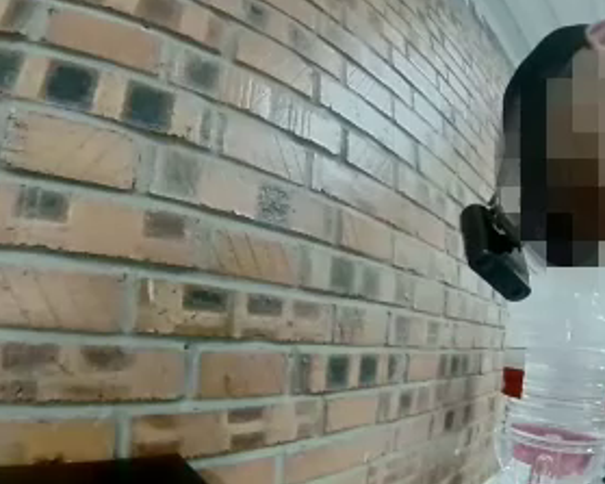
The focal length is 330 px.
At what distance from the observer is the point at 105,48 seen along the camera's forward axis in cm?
26.1

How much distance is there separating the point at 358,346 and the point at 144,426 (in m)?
0.295

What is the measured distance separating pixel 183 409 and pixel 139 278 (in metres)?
0.127

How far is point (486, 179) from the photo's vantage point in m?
0.866

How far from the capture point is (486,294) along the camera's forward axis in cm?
79.0

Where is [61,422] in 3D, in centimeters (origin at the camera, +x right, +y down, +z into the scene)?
(-18.9, 13.5, 18.6)

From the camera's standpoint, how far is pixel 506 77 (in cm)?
128.8

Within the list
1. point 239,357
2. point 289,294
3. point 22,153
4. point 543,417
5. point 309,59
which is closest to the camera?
point 22,153

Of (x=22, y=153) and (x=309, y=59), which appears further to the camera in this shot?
(x=309, y=59)

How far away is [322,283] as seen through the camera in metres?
0.396

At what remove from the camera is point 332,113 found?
45.4 cm

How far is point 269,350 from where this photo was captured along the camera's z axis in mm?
334

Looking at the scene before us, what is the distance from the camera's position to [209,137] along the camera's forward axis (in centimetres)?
32.0

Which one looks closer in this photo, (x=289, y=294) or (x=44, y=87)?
(x=44, y=87)

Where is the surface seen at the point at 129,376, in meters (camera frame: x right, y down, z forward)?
(-0.145, 0.109, 0.232)

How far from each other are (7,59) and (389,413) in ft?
2.082

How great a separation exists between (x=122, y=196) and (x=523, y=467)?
78.6cm
